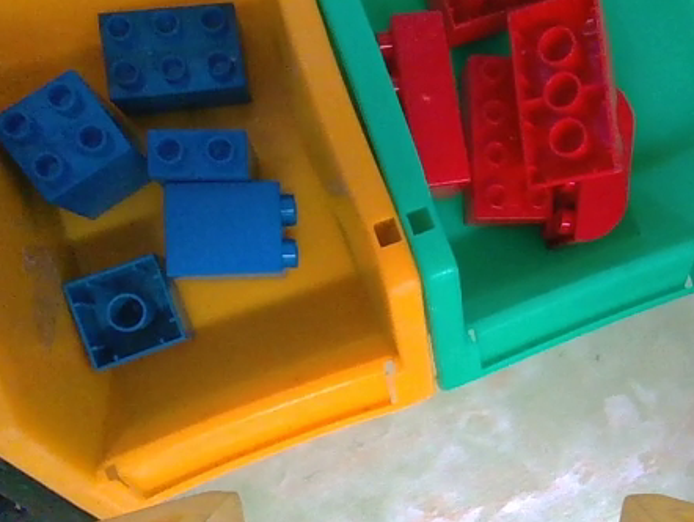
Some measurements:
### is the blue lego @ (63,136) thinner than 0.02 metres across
No

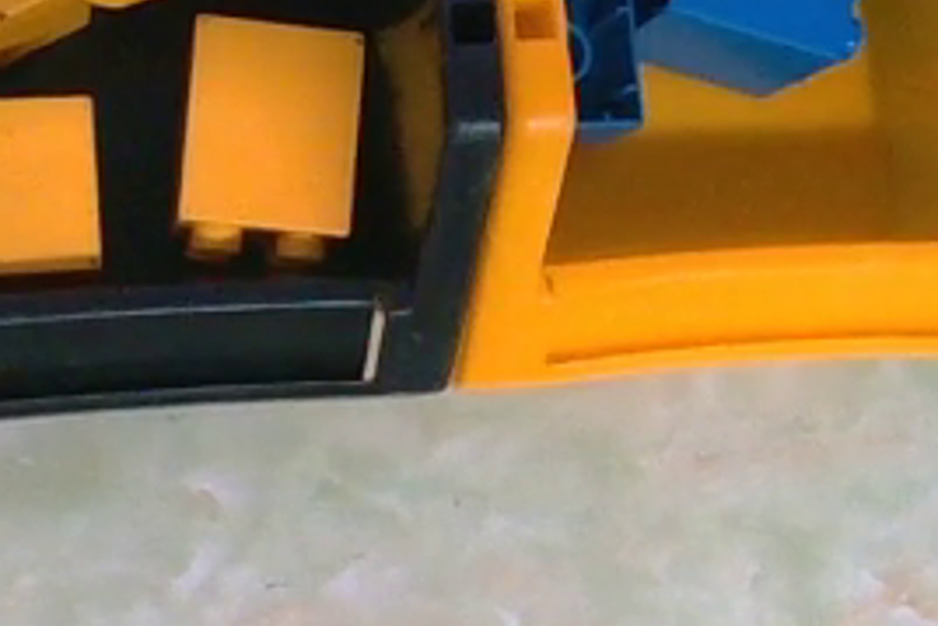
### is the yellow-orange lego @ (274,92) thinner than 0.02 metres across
No

